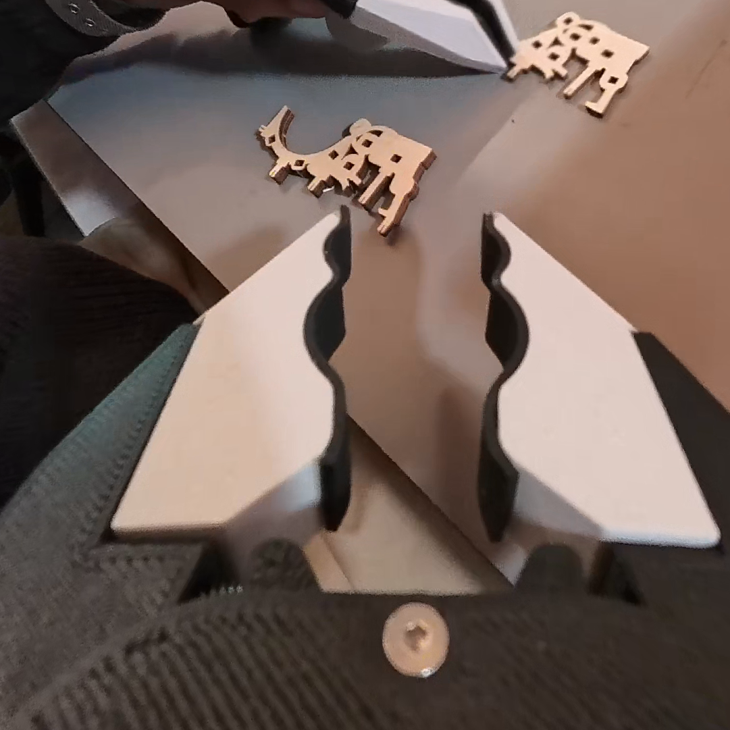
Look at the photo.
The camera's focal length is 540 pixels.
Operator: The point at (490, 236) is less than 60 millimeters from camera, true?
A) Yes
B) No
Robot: B) No
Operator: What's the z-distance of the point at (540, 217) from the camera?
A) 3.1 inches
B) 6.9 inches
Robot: B) 6.9 inches
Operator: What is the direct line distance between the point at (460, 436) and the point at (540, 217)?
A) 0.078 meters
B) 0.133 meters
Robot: A) 0.078 meters
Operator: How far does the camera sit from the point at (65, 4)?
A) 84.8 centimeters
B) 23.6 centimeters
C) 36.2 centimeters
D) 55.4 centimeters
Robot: B) 23.6 centimeters
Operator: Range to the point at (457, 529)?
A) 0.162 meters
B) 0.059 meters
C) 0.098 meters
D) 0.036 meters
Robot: A) 0.162 meters
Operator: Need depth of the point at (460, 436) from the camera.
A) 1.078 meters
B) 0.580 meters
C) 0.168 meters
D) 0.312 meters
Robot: C) 0.168 meters
